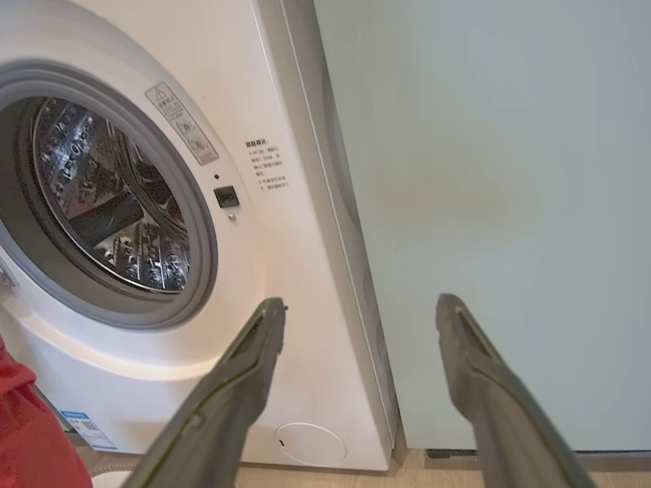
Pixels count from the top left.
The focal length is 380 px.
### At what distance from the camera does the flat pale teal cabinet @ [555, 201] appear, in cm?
31.1 cm

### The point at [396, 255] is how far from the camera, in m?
0.372 m

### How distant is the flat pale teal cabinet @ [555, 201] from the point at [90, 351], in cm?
66.5 cm

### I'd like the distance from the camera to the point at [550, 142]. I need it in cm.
29.1 cm

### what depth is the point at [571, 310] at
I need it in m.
0.357 m

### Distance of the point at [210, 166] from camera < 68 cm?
yes

